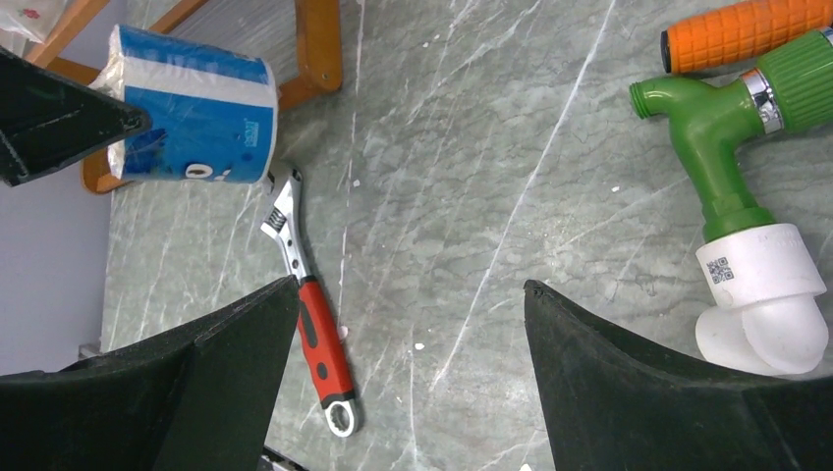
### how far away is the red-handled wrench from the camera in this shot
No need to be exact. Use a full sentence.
The picture puts the red-handled wrench at a depth of 357 mm.

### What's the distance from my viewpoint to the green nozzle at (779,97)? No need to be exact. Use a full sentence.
The picture puts the green nozzle at (779,97) at a depth of 177 mm.

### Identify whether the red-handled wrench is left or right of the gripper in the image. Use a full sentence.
Relative to the gripper, the red-handled wrench is on the left.

